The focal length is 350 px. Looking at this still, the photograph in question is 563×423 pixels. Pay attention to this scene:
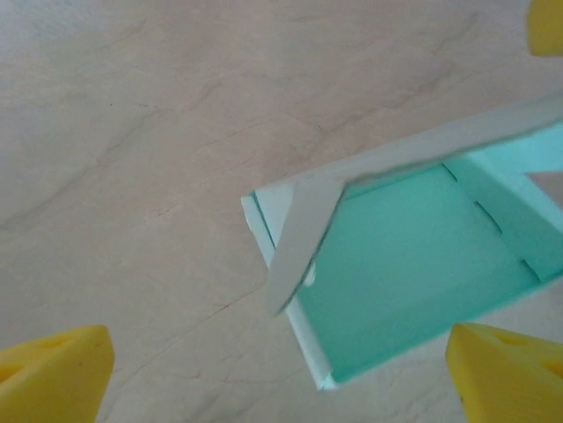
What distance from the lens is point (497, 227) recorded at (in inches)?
8.70

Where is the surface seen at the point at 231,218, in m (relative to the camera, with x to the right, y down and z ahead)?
(-0.030, 0.004, 0.231)

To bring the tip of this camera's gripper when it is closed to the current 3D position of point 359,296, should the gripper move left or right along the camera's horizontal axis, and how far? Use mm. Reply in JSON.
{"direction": "right", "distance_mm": 47}

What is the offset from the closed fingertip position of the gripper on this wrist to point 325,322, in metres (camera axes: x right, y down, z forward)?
(0.027, 0.026, 0.100)

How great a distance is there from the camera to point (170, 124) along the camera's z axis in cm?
28.2

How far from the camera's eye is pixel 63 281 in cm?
21.1

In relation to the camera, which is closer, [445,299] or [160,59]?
[445,299]

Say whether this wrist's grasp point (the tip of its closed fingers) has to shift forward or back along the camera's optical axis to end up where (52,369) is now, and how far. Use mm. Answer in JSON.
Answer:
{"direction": "back", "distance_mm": 23}

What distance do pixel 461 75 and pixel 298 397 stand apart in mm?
296

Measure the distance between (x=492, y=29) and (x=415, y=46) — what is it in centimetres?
8.5

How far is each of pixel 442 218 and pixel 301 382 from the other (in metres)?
0.136

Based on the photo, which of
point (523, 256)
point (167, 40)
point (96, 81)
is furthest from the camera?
point (167, 40)

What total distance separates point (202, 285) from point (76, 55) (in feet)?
0.932

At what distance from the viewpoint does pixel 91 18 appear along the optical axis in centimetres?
37.6

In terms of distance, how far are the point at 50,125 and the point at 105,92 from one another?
0.054 metres

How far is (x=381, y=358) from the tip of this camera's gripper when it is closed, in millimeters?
112

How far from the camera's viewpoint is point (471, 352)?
0.083m

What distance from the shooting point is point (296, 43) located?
338mm

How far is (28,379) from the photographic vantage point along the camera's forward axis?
0.064 m

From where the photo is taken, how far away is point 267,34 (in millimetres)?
347

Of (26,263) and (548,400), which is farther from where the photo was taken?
(26,263)

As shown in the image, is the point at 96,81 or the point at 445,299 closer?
the point at 445,299

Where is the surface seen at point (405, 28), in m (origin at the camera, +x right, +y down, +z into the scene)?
(0.131, -0.186, 0.347)

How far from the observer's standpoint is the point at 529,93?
0.290 metres

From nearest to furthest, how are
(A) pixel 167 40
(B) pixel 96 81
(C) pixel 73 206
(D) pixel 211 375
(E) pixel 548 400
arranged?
(E) pixel 548 400
(D) pixel 211 375
(C) pixel 73 206
(B) pixel 96 81
(A) pixel 167 40

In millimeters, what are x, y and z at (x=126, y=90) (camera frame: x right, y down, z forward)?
(-135, -109, 307)

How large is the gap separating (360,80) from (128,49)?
0.749 ft
